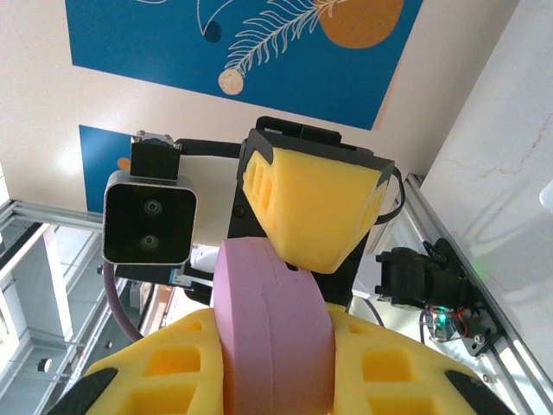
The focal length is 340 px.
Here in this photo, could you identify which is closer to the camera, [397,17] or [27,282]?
[397,17]

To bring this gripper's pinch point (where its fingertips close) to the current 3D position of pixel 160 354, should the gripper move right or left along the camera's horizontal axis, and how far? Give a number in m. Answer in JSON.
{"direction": "left", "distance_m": 0.025}

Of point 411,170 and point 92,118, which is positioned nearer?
point 92,118

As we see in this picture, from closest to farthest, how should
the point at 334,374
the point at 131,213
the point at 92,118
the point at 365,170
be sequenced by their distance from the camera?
1. the point at 334,374
2. the point at 365,170
3. the point at 131,213
4. the point at 92,118

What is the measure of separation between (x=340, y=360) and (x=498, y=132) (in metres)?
0.590

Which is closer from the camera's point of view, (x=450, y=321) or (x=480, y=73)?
(x=450, y=321)

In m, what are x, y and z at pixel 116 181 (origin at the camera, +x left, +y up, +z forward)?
(0.071, 0.011, 0.152)

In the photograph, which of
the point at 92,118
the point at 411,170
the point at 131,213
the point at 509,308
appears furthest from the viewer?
the point at 411,170

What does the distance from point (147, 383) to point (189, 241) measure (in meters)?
0.115

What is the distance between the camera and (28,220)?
0.839 metres

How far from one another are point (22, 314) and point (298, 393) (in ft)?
17.244

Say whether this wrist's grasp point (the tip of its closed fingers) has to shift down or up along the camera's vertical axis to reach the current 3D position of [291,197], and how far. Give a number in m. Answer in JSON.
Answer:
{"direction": "up", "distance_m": 0.037}

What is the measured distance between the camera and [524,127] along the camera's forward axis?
18.87 inches

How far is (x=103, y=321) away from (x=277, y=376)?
18.168 feet

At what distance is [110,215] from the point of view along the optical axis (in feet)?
0.506

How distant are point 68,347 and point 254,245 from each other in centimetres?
546.3

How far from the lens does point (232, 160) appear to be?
18.2 cm

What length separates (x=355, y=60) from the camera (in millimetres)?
643

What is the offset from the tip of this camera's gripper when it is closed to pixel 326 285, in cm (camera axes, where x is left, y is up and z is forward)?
(-2.5, -0.6, 7.8)

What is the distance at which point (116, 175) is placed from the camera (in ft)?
0.522

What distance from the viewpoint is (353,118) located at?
27.82 inches

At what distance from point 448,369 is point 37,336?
18.294 ft

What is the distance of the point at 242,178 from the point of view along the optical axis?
0.513ft

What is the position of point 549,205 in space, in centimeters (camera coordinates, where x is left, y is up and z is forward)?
(-32.8, 0.1, 39.9)

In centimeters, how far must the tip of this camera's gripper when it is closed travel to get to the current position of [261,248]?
2.3

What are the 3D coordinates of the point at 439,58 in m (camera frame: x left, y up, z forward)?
(-0.314, 0.281, 0.637)

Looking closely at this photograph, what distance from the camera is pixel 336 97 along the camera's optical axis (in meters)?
0.683
